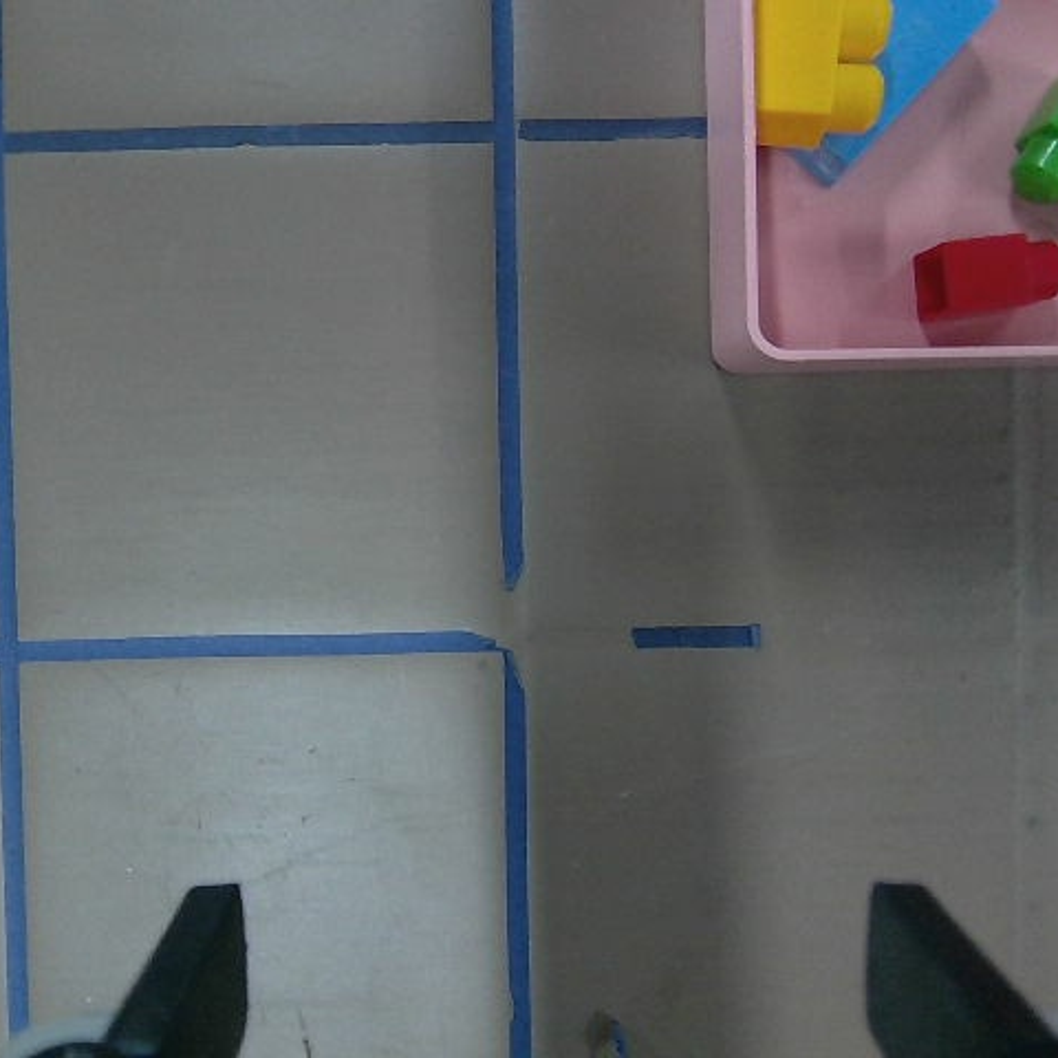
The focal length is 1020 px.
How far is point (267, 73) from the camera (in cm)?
48.1
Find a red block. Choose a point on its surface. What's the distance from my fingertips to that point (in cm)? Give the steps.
Where the fingertips would meet: pixel (563, 899), depth ~ 16.0 cm
Red block: pixel (988, 281), depth ~ 44.4 cm
Ahead = object depth - fingertip depth = 44.4 - 16.0 = 28.4 cm
Right of the fingertips ~ 20.7 cm
Down from the fingertips ~ -16.7 cm
Straight-line distance = sqrt(ahead**2 + right**2 + down**2) = sqrt(28.4**2 + 20.7**2 + (-16.7)**2) = 38.9 cm
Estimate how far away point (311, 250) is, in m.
0.482
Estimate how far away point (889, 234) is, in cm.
47.7
